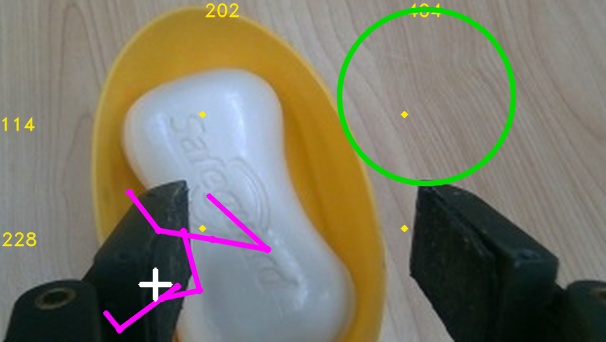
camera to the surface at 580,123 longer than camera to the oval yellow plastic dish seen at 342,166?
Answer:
Yes.
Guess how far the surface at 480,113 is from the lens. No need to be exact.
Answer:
Roughly 0.20 meters.
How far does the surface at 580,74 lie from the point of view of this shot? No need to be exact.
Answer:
Roughly 0.22 meters.
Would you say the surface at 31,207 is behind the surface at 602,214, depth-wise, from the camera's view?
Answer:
No.
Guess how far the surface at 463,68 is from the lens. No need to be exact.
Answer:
Roughly 0.21 meters.
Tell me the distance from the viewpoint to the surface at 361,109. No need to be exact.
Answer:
Roughly 0.20 meters.
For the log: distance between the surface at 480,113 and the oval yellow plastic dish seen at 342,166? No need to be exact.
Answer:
Roughly 0.10 meters.
